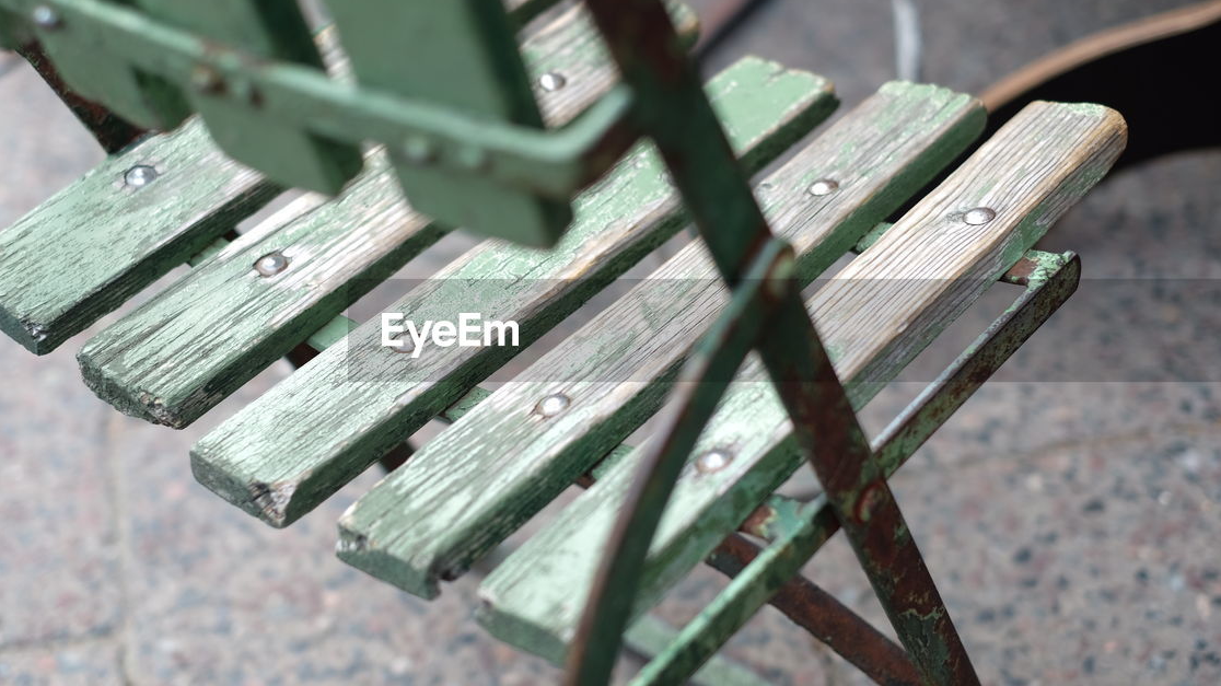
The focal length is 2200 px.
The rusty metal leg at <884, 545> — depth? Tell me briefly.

The rusty metal leg at <884, 545> sits about 85.6 cm away.

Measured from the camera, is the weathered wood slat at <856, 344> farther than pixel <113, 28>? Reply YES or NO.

YES

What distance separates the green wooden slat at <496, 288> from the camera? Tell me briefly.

I'd estimate 96.2 cm.

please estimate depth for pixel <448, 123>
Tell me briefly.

Around 68.9 cm.

